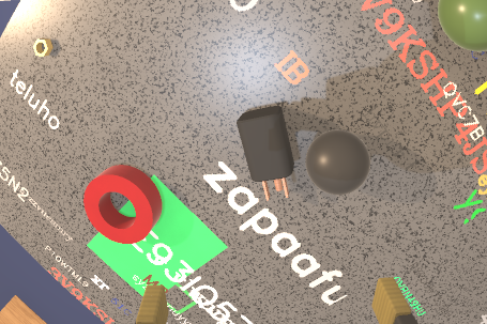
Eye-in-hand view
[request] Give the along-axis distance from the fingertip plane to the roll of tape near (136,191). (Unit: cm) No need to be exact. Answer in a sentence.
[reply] The fingertips would draw level with the roll of tape after a forward move of 15 cm.
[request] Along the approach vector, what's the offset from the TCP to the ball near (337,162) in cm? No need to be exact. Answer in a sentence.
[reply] Only counting the approach direction, the ball near (337,162) is forward of the fingertip plane by 10 cm.
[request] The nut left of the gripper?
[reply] yes
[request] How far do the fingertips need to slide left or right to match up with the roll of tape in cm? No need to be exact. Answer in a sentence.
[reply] Measured sideways from the fingers, the position of the roll of tape is 8 cm to the left.
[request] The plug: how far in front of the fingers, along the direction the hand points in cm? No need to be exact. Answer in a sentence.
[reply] For the fingertips to be even with the plug, the arm must advance 12 cm.
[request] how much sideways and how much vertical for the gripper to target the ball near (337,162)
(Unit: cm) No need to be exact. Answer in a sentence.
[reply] Lining up the fingers on the ball near (337,162) means moving them 4 cm to the right and 1 cm up.
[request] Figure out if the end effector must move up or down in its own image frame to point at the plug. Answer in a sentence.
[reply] As shown by the wrist cam, the gripper reaches the plug in aim by moving up.
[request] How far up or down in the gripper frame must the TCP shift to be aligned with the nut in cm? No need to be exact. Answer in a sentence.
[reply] Viewed through the wrist-mounted camera, the nut is displaced vertically from the gripper's boresight by 8 cm up.
